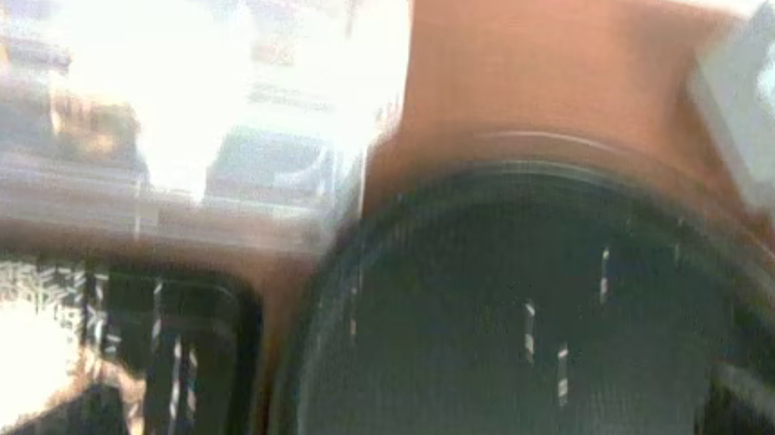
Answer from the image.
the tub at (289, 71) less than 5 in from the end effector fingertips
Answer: no
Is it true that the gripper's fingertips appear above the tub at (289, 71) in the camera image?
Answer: No.
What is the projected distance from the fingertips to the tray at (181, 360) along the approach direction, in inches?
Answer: 5.3 in along the approach axis.
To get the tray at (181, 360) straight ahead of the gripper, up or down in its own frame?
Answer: The gripper should go down.
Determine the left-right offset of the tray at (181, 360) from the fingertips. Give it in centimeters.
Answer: 10.6 cm left.
